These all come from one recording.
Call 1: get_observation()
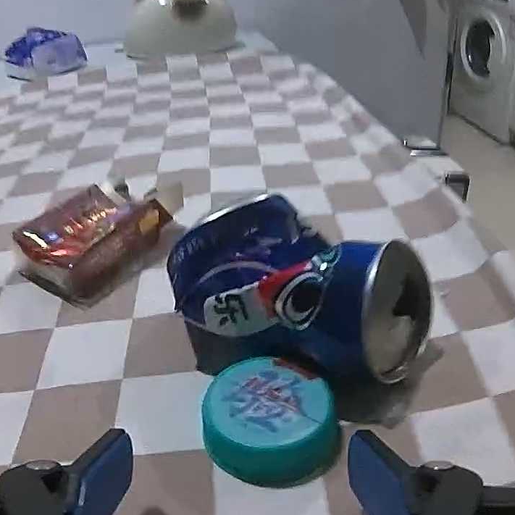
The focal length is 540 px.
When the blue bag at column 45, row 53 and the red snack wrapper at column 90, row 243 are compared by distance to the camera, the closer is the red snack wrapper.
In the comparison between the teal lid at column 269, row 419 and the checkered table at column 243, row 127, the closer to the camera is the teal lid.
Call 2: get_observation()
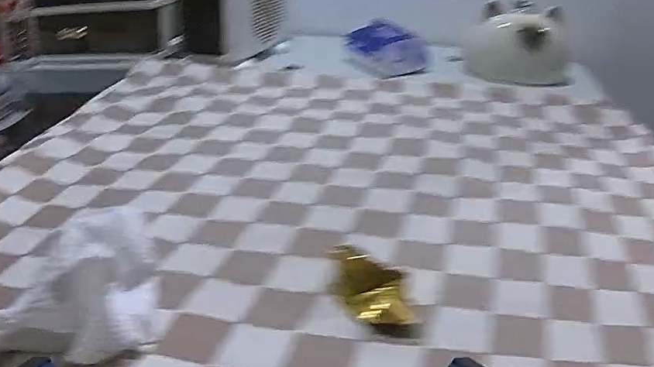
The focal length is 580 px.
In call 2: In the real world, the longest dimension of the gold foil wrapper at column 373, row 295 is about 6.3 cm.
